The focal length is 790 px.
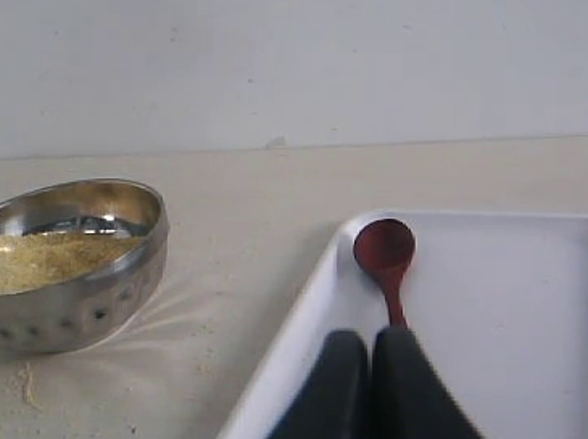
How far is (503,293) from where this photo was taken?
485 millimetres

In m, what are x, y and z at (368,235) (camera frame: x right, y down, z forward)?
(0.051, 0.011, 0.542)

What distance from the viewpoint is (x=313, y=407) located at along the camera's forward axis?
92mm

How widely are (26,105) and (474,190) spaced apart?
1.449 feet

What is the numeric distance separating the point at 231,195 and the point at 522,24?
0.28m

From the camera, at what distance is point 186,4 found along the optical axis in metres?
0.69

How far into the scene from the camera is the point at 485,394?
0.41 metres

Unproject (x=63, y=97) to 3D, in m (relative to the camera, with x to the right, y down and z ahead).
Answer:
(-0.215, -0.116, 0.772)

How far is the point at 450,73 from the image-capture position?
65.7 cm

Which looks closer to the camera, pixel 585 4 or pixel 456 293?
pixel 456 293

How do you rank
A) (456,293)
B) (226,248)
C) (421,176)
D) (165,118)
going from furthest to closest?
1. (165,118)
2. (421,176)
3. (226,248)
4. (456,293)

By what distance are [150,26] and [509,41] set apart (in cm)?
31.1

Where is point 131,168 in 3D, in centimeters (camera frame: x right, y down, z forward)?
(-15.1, -4.9, 75.9)

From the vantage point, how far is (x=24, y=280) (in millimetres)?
503

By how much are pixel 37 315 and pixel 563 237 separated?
0.33m

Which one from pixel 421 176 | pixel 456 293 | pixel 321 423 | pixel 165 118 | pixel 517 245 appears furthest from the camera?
pixel 165 118

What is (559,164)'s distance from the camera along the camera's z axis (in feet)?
2.04

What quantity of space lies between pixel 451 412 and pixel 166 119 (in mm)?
689

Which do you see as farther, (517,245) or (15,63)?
(15,63)

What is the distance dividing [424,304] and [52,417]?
221 millimetres

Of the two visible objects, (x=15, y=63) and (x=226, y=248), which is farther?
(x=15, y=63)

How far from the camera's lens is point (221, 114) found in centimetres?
73.8

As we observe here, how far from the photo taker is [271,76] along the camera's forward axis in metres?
0.70
